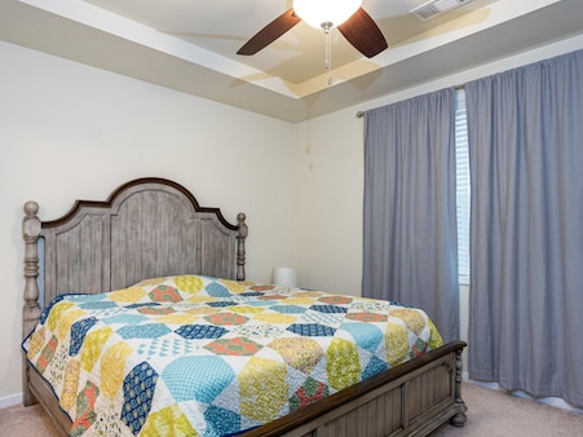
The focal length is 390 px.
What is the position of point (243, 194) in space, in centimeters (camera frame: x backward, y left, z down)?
(-406, 51, -24)

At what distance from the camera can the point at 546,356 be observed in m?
2.78

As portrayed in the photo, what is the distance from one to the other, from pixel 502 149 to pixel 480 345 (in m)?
1.49

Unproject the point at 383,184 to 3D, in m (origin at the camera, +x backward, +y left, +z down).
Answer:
(-3.74, -0.84, -0.31)

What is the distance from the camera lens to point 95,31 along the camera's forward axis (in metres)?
2.56

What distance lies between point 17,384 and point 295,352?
87.6 inches

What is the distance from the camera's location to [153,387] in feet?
4.27

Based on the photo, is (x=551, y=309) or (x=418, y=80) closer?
(x=551, y=309)

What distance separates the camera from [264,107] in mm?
4091

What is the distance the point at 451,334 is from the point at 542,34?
2.23 meters

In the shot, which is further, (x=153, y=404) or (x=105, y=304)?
(x=105, y=304)

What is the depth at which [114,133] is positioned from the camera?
3099 millimetres

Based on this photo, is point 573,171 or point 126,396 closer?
point 126,396

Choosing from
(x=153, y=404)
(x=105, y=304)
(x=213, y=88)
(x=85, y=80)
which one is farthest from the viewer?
(x=213, y=88)

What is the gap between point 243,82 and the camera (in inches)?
136

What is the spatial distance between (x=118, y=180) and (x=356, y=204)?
7.41 ft

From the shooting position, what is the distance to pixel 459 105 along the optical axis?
3.37 meters

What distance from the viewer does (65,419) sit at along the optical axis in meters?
1.80

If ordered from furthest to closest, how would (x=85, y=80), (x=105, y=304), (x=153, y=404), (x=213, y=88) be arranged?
(x=213, y=88) → (x=85, y=80) → (x=105, y=304) → (x=153, y=404)

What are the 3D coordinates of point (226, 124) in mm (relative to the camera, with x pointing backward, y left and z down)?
(-3931, 659, -932)

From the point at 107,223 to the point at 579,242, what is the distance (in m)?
3.30

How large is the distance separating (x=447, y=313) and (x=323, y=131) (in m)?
2.26

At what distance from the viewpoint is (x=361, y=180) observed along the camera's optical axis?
3975 mm
